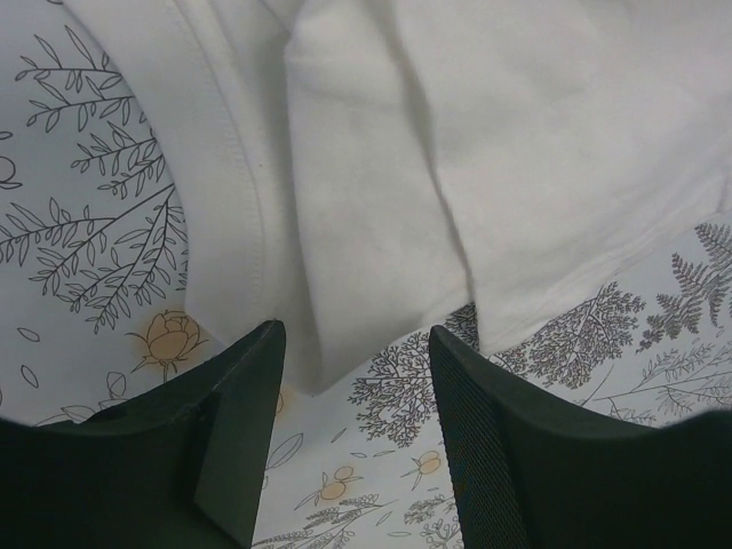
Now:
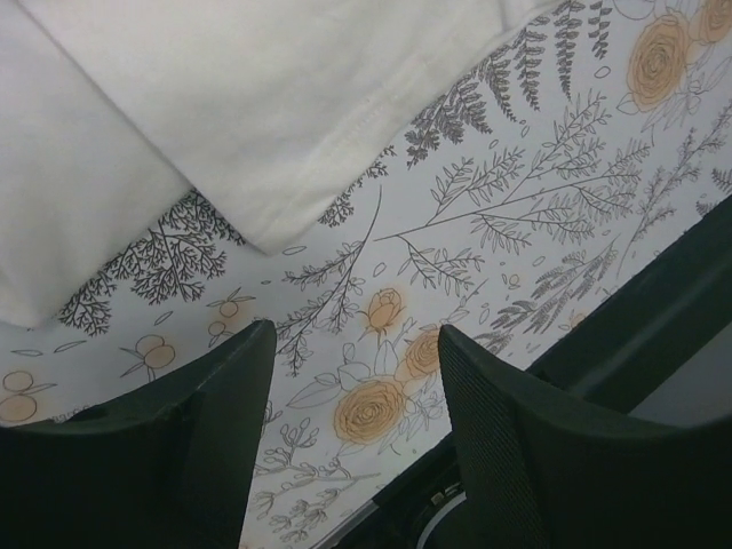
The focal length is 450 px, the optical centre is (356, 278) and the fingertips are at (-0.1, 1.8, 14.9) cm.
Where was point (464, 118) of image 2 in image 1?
[684, 323]
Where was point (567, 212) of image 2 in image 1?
[726, 390]
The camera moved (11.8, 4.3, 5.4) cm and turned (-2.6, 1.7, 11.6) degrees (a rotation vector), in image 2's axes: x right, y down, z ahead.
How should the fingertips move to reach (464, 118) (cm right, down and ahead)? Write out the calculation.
In image 1: (684, 323)
Lens distortion: small
Corrected for the turn = (684, 323) rotated by (2.6, -1.7, -11.6) degrees = (664, 238)
Shift in x = 664 − 464 = 200 px
Pixels from centre = 664 − 356 = 308 px
Depth = (focal length × move right − pixels from centre × move ahead) / shift = (450 × 11.8 − 308 × 5.4) / 200 = (5310 − 1663.2) / 200 = 3646.8 / 200 = 18.2 cm
Right of the camera = (x − centre x) × depth / focal length = (464 − 356) × 18.2 / 450 = 4.4 cm
Down from the camera = (y − centre y) × depth / focal length = (118 − 278) × 18.2 / 450 = -6.5 cm
From the fingertips = (right, down, depth) − fingertips = (4.4, -6.5, 18.2) − (-0.1, 1.8, 14.9) = (4.5, -8.3, 3.3) cm
Between the fingers? no
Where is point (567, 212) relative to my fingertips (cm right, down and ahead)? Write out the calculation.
In image 1: (726, 390)
Lens distortion: small
Corrected for the turn = (726, 390) rotated by (2.6, -1.7, -11.6) degrees = (714, 294)
Shift in x = 714 − 567 = 147 px
Pixels from centre = 714 − 356 = 358 px
Depth = (focal length × move right − pixels from centre × move ahead) / shift = (450 × 11.8 − 358 × 5.4) / 147 = (5310 − 1933.2) / 147 = 3376.8 / 147 = 23.0 cm
Right of the camera = (x − centre x) × depth / focal length = (567 − 356) × 23.0 / 450 = 10.8 cm
Down from the camera = (y − centre y) × depth / focal length = (212 − 278) × 23.0 / 450 = -3.4 cm
From the fingertips = (right, down, depth) − fingertips = (10.8, -3.4, 23.0) − (-0.1, 1.8, 14.9) = (10.9, -5.2, 8.1) cm
Between the fingers? no
